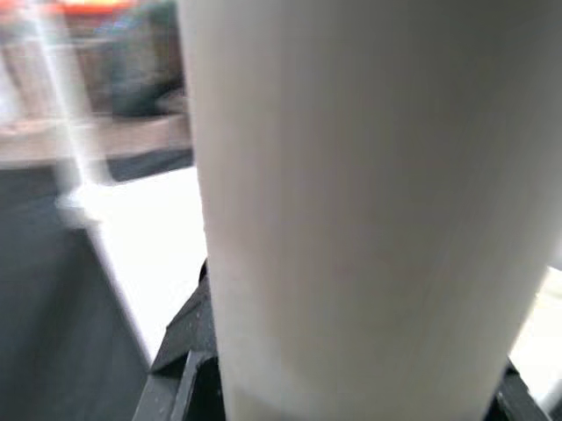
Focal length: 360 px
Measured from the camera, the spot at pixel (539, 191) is 4 centimetres away.
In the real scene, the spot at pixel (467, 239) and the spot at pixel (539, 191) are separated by 1 centimetre, point to point.
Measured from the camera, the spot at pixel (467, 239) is 4 centimetres away.
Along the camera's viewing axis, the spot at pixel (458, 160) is 4 centimetres out.
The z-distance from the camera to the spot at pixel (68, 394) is 24 centimetres.
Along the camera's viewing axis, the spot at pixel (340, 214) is 4 centimetres out.
